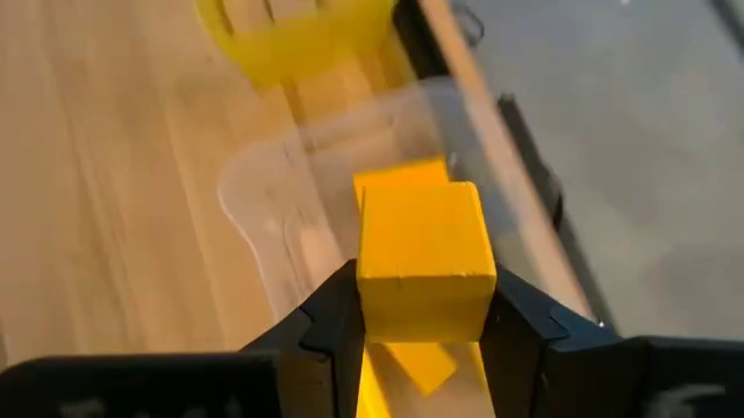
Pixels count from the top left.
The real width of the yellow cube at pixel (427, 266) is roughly 2.9 cm.
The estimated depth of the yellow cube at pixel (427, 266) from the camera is 8.1 cm.
